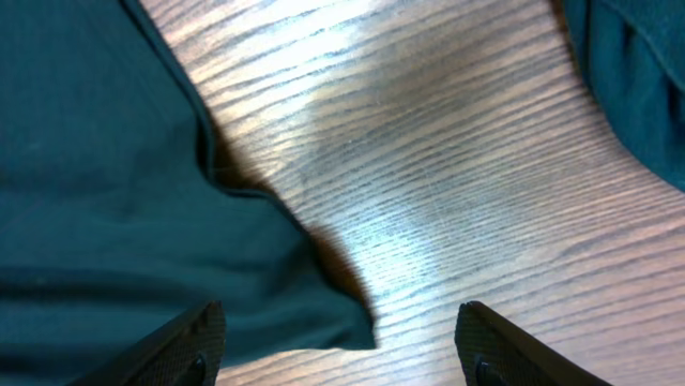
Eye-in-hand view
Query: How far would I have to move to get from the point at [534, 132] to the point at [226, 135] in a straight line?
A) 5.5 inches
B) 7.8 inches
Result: A)
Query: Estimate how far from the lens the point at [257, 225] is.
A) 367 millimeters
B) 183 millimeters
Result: B)
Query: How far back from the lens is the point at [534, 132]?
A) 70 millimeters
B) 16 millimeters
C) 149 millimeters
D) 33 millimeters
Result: C)
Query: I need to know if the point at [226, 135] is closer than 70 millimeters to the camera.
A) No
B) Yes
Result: A)
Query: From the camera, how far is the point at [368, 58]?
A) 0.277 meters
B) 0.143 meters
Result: B)
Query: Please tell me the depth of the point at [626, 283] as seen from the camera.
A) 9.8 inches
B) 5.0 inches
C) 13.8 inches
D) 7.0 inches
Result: D)
